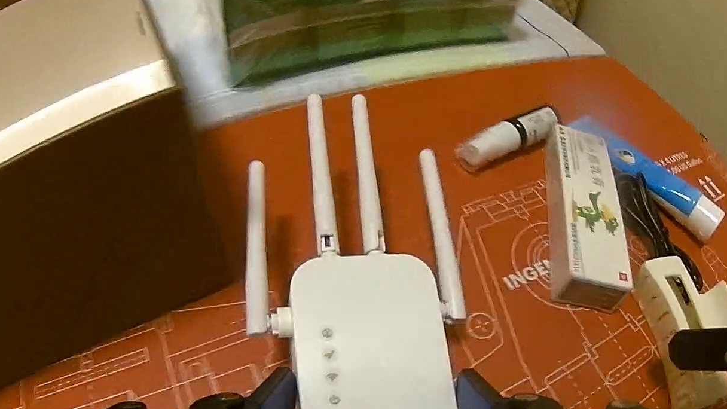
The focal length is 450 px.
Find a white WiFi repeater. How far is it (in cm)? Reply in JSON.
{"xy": [364, 318], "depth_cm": 15.2}
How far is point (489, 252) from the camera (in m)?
0.244
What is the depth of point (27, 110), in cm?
27.4
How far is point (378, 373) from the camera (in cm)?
14.4
